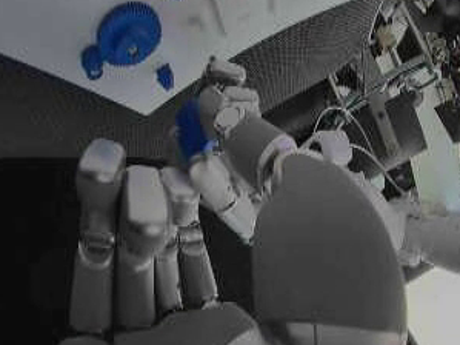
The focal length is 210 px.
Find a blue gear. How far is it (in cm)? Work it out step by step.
Pixel: (130, 37)
Opposite edges: (129, 2), (129, 65)
Size in pixels = 65 - 2 = 63 px
Actual size: about 4.8 cm
Distance = focal length * actual size / size in pixels = 210 * 4.8 / 63 = 16.0 cm
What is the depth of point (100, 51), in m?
0.157
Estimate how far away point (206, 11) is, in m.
0.189
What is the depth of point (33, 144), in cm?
22.1
